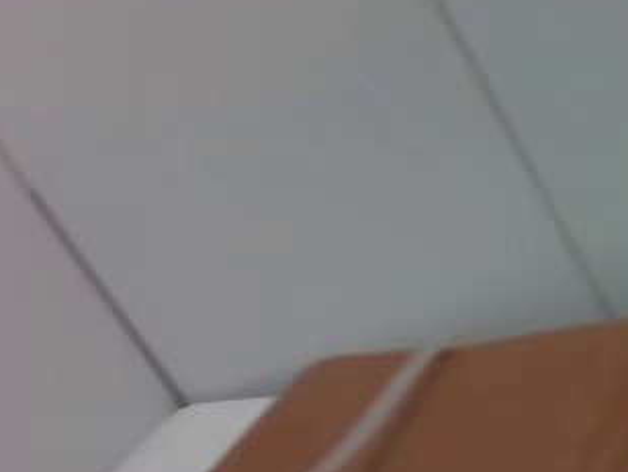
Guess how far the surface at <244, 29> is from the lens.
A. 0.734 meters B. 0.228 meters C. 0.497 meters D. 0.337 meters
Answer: A
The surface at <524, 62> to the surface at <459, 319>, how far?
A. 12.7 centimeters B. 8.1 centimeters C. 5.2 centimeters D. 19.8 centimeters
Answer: D
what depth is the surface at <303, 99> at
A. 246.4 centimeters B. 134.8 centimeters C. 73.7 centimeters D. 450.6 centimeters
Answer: C
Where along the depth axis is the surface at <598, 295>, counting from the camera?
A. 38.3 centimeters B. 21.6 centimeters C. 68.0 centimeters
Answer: C
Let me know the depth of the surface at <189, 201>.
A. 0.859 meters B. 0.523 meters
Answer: A
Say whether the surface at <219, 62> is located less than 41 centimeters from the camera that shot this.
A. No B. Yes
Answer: A
